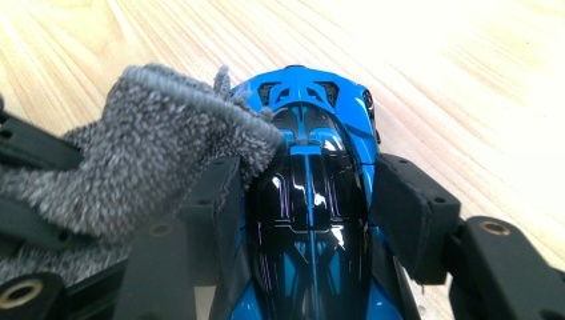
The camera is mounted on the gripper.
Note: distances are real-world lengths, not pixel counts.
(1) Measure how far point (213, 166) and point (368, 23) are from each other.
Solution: They're about 6.4 in apart.
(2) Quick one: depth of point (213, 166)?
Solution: Its depth is about 3.3 in.
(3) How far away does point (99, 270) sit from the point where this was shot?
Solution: It's about 3.8 in away.
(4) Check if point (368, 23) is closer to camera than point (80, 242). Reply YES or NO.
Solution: NO
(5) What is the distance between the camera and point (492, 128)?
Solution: Close to 6.0 in.
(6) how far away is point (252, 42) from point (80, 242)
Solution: Best guess: 5.7 in.
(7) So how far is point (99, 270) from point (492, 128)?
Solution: Around 7.4 in.
